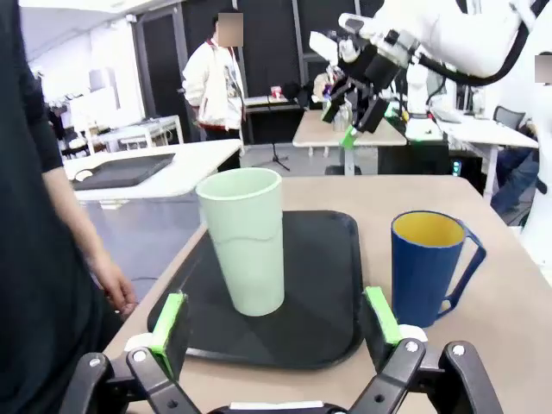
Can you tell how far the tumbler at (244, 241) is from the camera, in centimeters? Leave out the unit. 31
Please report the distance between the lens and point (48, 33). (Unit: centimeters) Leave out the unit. 342
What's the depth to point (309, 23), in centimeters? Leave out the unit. 394
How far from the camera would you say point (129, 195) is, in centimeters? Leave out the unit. 85
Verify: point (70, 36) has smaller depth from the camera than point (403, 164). no
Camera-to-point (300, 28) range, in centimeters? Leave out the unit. 398
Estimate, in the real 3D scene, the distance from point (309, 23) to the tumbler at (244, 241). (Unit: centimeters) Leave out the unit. 460
